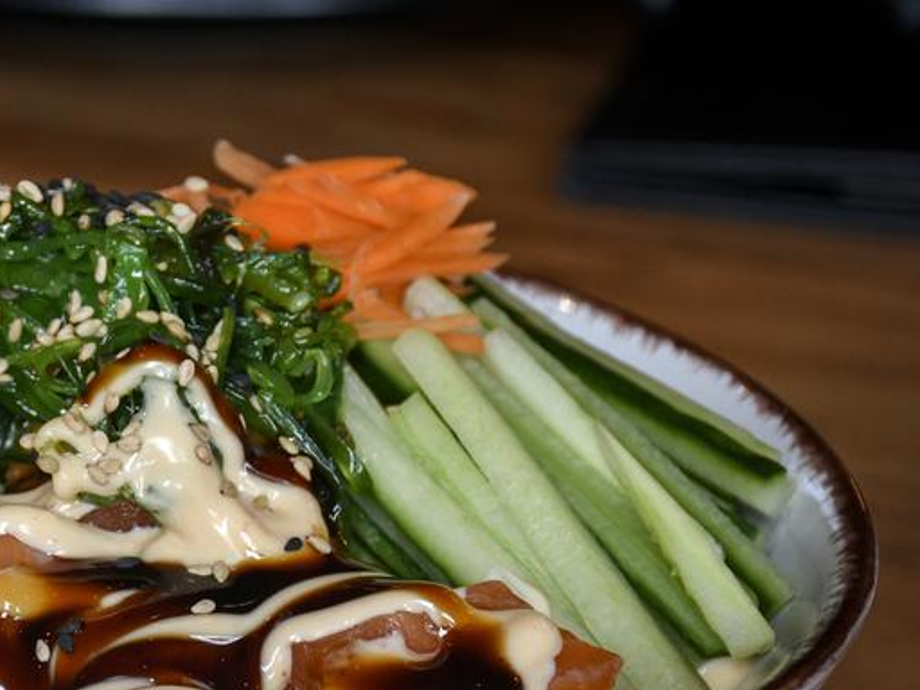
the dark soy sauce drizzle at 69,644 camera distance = 33 cm
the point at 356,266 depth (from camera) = 41 cm
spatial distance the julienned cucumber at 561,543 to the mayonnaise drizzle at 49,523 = 7 cm
